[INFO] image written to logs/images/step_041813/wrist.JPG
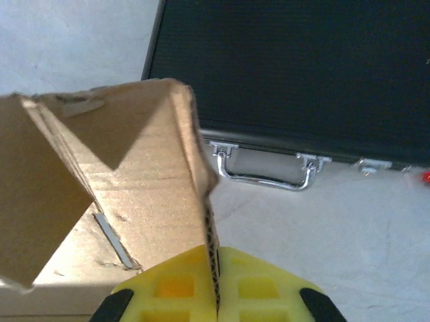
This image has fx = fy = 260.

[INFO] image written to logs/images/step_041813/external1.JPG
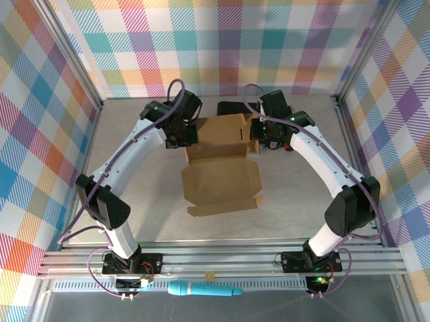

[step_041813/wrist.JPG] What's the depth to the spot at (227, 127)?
Looks like 257 millimeters.
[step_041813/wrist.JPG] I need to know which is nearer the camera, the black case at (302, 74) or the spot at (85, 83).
The black case at (302, 74), it seems.
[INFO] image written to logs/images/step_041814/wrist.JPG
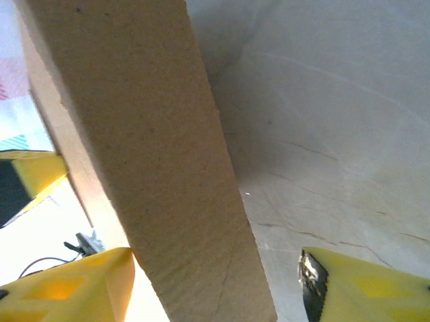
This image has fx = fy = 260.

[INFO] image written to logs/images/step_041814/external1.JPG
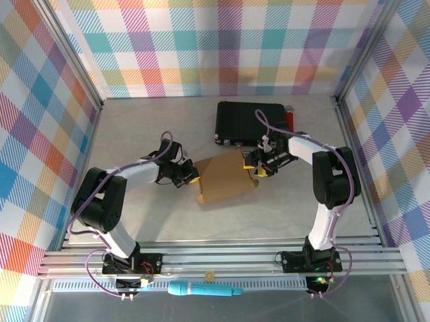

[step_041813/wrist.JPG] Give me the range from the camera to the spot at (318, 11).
It's 252 millimeters away.
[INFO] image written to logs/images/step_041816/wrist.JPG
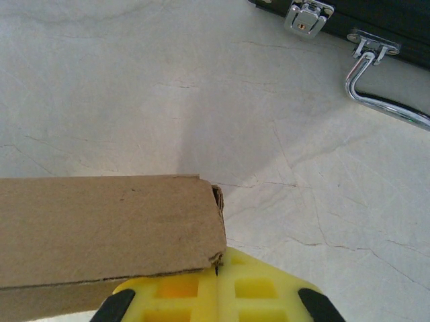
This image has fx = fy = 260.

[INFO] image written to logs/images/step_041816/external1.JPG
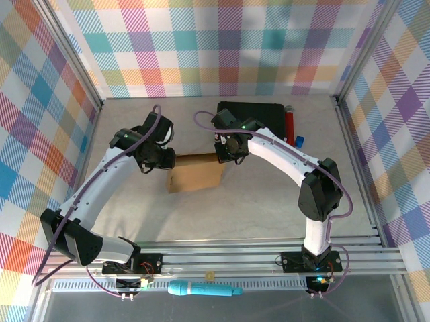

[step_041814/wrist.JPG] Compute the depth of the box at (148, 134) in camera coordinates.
About 75 millimeters.
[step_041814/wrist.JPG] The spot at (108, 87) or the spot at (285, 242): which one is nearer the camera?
the spot at (108, 87)
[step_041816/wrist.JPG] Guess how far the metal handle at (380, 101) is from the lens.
The metal handle at (380, 101) sits about 201 millimeters away.
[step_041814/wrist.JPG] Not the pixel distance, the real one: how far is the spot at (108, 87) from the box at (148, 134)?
It's about 16 millimeters.
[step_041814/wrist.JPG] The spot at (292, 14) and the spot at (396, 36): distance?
About 32 millimeters.
